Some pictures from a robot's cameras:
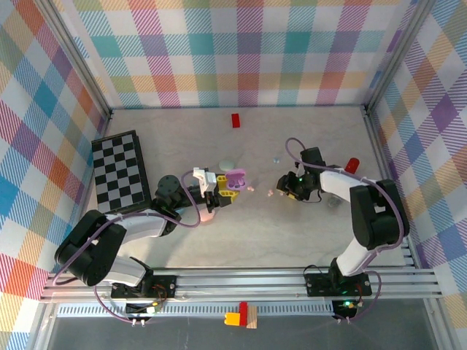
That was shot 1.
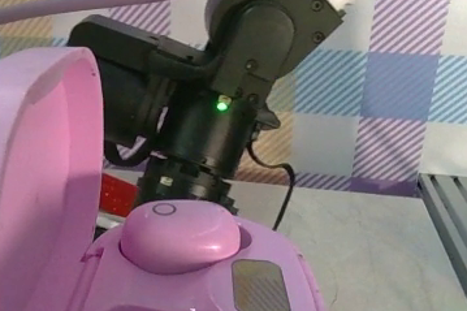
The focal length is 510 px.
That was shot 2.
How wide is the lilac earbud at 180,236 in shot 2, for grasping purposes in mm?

20 mm.

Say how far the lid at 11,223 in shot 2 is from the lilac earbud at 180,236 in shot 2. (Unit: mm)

27 mm.

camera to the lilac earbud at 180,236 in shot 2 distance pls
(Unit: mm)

82 mm.

